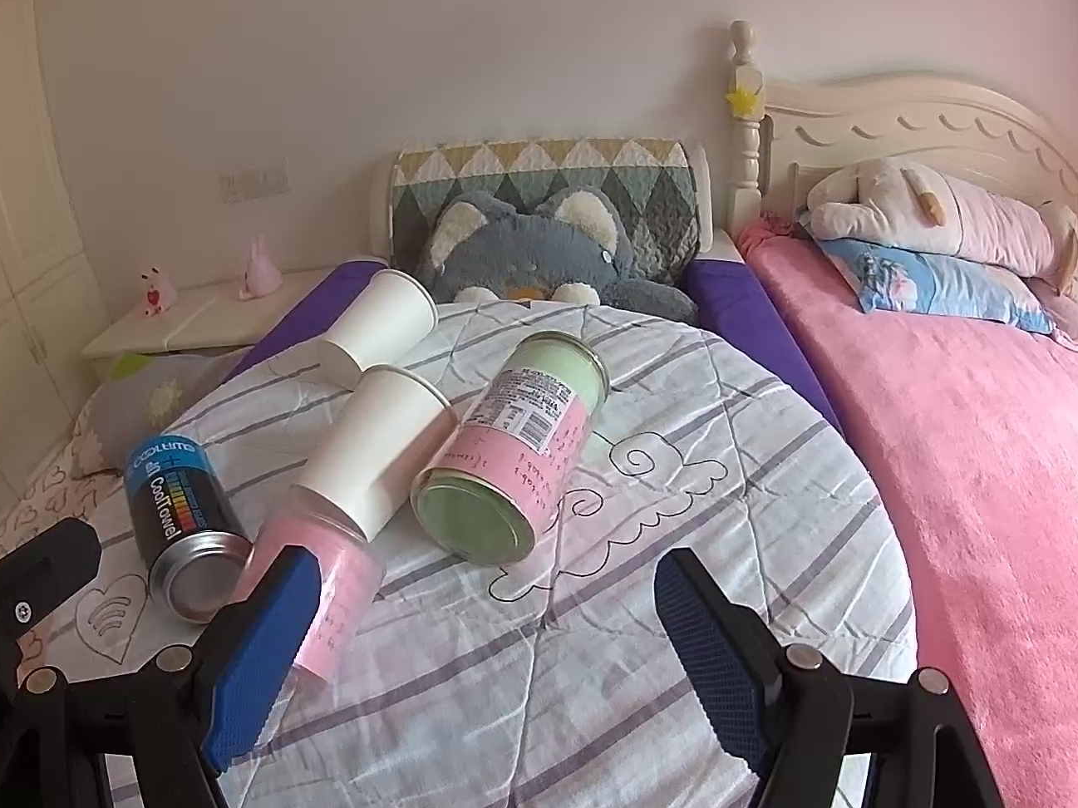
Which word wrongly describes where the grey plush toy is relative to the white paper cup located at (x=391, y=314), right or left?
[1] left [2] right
[1] left
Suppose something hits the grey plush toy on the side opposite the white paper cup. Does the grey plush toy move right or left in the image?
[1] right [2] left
[2] left
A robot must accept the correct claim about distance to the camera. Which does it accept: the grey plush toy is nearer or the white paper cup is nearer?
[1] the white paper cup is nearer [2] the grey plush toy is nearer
[1] the white paper cup is nearer
